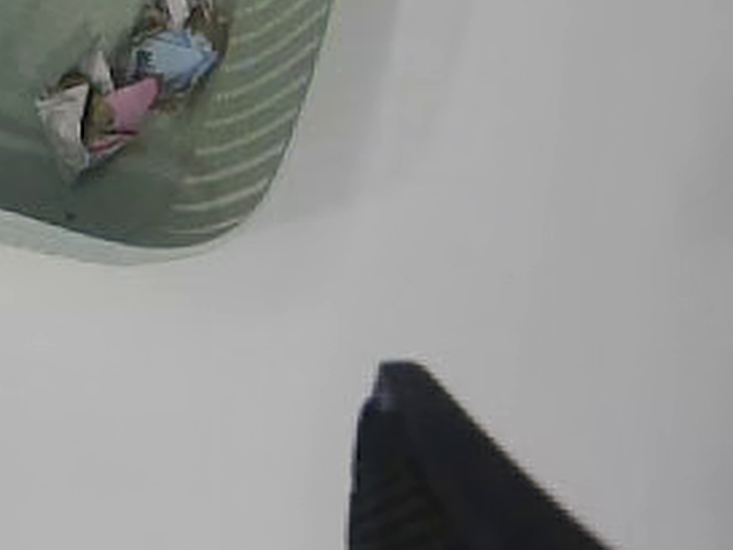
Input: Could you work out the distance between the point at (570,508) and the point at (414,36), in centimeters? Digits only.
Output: 17.2
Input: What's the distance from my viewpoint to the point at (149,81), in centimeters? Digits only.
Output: 42.0
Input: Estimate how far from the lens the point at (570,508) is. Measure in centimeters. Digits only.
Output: 47.3
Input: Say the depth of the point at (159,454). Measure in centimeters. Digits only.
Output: 42.7
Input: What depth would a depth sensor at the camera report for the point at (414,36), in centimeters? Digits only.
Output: 48.0
